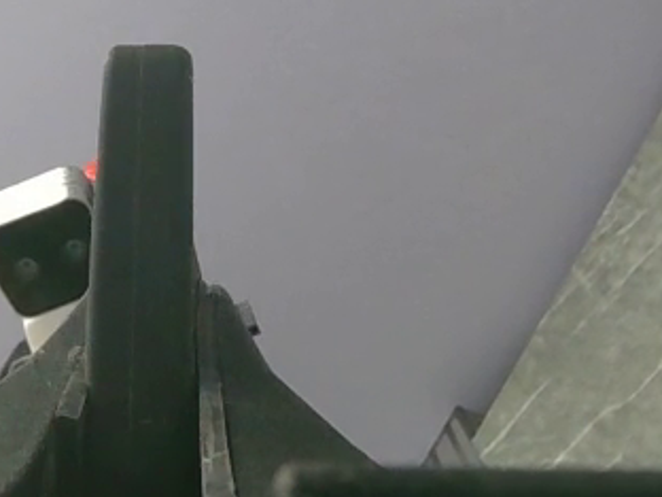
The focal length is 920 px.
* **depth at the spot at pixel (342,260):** 0.849 meters
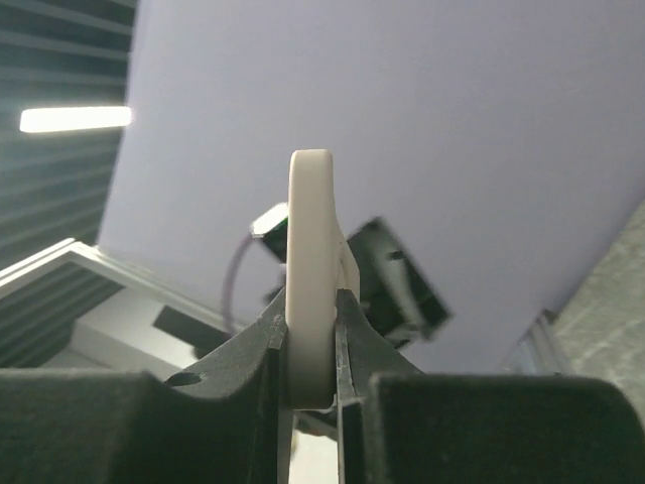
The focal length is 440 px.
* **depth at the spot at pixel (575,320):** 0.689 meters
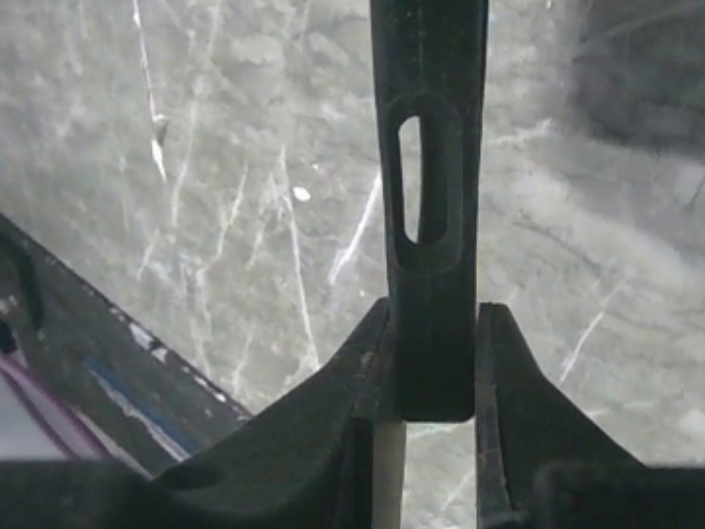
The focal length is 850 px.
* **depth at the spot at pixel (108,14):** 0.325 meters
